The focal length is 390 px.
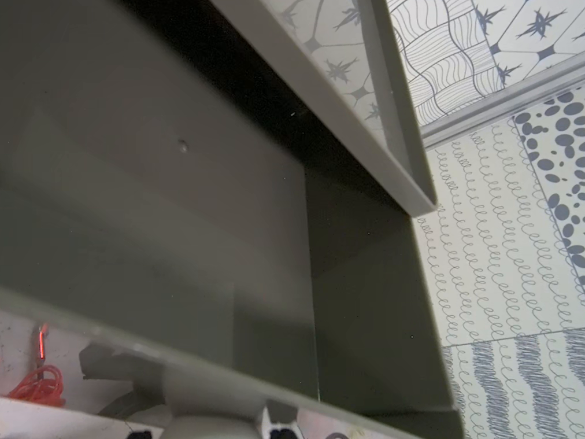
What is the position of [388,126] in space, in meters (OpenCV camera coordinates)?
(0.042, -0.040, 0.198)

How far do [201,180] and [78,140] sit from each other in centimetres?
5.1

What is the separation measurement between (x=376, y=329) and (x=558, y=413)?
564mm

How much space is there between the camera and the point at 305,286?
192 millimetres

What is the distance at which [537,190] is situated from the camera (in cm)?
68.6

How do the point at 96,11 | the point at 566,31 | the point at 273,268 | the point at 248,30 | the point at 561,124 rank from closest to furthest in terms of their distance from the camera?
the point at 248,30 → the point at 96,11 → the point at 273,268 → the point at 566,31 → the point at 561,124

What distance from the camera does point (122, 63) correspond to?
0.131 m

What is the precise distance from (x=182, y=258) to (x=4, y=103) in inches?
2.72

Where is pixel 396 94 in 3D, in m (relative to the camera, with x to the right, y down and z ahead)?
(0.052, -0.061, 0.225)

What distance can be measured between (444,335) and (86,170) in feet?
2.256

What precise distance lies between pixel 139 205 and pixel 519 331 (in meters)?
0.663

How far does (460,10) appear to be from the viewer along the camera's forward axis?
556 millimetres

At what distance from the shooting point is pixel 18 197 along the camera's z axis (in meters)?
0.091

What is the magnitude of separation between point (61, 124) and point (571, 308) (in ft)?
2.281

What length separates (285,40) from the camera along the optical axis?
108 mm

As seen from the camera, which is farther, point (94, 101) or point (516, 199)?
point (516, 199)

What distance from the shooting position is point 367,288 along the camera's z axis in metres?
0.184

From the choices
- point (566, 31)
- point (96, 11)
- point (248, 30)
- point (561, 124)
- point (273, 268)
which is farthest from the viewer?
point (561, 124)

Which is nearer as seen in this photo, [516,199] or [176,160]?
[176,160]

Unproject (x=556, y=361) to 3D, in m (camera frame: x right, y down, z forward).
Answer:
(0.349, 0.184, 0.619)

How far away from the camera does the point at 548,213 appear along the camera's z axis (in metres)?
0.671

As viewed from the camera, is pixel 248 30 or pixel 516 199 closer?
pixel 248 30

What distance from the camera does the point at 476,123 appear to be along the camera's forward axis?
29.46 inches
